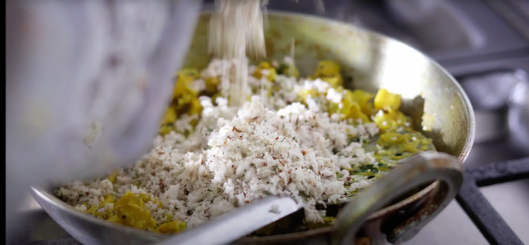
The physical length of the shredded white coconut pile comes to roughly 18.0 cm.
